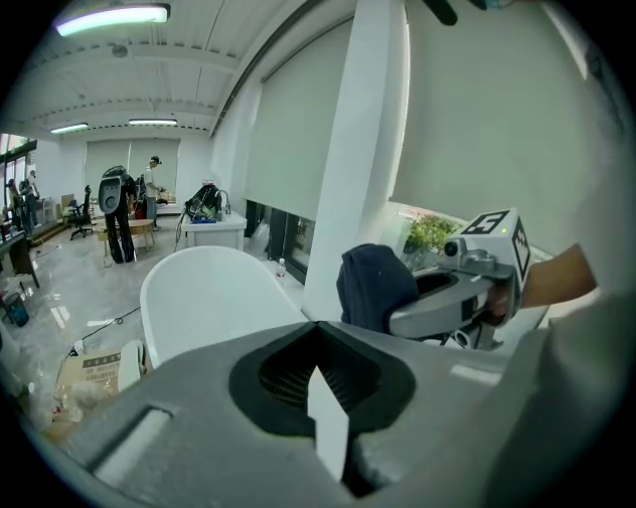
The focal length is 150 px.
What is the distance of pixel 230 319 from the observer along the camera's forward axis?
91.3cm

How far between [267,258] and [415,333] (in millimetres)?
1521

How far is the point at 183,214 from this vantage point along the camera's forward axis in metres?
1.19

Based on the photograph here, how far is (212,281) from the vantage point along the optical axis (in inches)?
35.91

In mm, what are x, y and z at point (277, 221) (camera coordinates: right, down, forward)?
(-385, -304, 1381)

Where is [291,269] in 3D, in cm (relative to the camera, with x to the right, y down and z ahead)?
(-23.8, 13.5, 133.6)

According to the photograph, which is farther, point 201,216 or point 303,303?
point 201,216

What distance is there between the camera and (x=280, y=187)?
3.595ft

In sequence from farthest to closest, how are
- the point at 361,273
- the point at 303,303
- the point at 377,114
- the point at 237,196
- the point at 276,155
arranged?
1. the point at 237,196
2. the point at 276,155
3. the point at 303,303
4. the point at 377,114
5. the point at 361,273

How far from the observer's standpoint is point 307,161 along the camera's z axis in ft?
2.77

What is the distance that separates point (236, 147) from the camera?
1.47 metres

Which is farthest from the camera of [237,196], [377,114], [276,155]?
[237,196]

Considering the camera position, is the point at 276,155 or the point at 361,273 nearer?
the point at 361,273

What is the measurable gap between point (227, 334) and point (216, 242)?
0.73 metres

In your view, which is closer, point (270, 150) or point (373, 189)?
point (373, 189)

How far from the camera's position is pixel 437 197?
420 mm

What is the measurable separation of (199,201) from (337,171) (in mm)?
1469

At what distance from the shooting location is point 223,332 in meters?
0.86

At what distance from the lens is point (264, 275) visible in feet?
3.09

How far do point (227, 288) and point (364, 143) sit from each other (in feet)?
3.68

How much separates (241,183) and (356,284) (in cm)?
205.7

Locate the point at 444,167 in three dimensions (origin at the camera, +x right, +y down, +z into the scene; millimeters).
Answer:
(430, -292, 380)

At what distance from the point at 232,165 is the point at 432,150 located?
1971 millimetres
